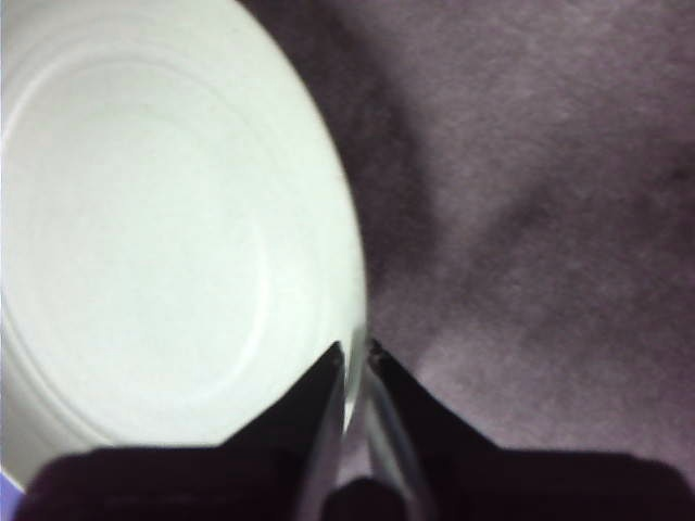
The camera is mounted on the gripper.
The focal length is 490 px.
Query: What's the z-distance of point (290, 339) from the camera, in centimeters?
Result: 16 cm
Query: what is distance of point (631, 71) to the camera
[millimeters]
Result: 117 mm
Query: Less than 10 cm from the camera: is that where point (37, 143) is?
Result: no
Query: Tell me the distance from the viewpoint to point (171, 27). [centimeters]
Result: 15 cm
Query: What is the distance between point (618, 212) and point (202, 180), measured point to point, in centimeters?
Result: 12 cm
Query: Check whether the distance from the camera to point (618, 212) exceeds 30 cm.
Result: no
